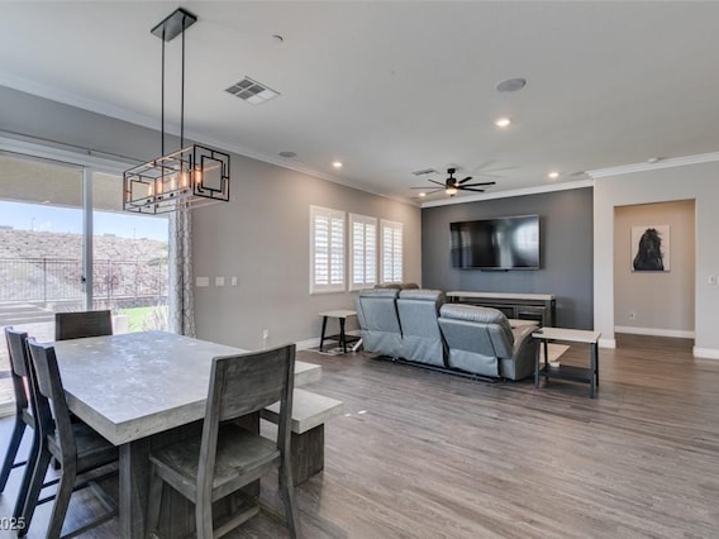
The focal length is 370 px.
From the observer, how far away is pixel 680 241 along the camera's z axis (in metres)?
7.27

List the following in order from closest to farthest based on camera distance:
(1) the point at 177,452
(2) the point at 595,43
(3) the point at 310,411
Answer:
(1) the point at 177,452, (3) the point at 310,411, (2) the point at 595,43

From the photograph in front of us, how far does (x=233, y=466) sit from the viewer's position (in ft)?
5.39

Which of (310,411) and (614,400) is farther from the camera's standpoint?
(614,400)

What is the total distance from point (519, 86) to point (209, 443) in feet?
12.3

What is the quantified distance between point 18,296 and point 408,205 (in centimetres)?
735

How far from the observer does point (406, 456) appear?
2721 millimetres

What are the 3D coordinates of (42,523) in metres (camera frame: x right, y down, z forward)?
(-1.74, 1.40, 2.01)

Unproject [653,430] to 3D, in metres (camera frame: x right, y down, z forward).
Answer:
(2.50, 1.37, 3.11)

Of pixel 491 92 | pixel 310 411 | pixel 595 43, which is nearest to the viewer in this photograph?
pixel 310 411

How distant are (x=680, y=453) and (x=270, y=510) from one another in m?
2.98

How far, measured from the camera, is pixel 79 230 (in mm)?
3889

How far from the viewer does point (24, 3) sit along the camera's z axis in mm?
2418

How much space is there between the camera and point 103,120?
3982 millimetres

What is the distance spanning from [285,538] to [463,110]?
407 cm

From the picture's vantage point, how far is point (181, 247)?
4.48 metres

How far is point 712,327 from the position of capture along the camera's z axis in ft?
18.4

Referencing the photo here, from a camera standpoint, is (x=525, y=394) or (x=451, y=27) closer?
(x=451, y=27)

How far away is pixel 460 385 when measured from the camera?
4383 millimetres

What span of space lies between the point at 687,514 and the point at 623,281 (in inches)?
277

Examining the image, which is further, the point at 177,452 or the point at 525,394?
the point at 525,394

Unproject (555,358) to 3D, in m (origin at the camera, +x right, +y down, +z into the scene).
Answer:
(3.01, 1.37, 5.63)

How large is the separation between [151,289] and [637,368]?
6.52 metres
